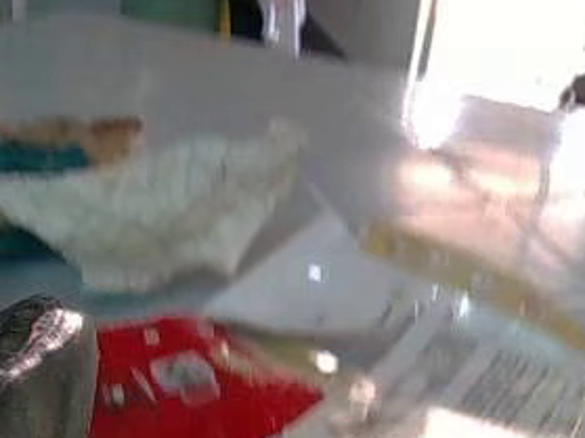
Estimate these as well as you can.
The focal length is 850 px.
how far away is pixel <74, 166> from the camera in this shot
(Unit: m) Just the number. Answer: 0.414
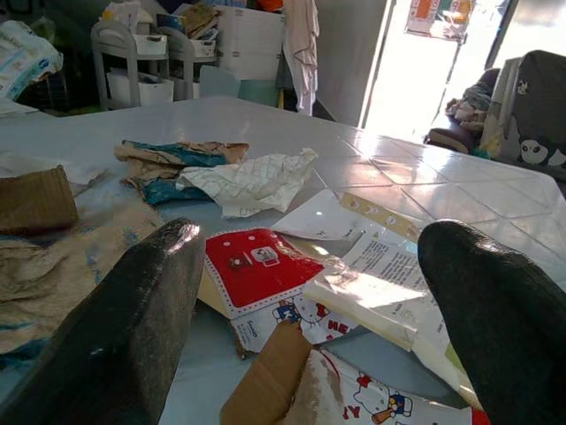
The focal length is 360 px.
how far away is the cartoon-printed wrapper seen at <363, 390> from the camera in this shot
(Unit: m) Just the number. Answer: 0.197
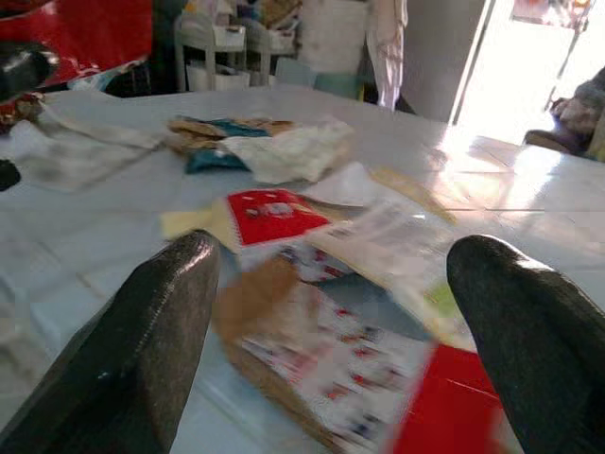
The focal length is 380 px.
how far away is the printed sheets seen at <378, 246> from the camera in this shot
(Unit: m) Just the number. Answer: 0.272
